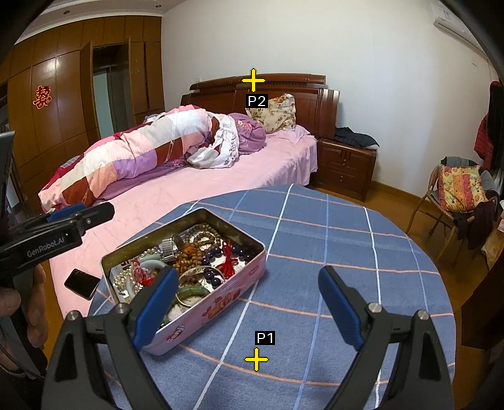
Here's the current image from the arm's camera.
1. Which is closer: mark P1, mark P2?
mark P1
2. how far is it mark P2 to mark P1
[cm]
219.2
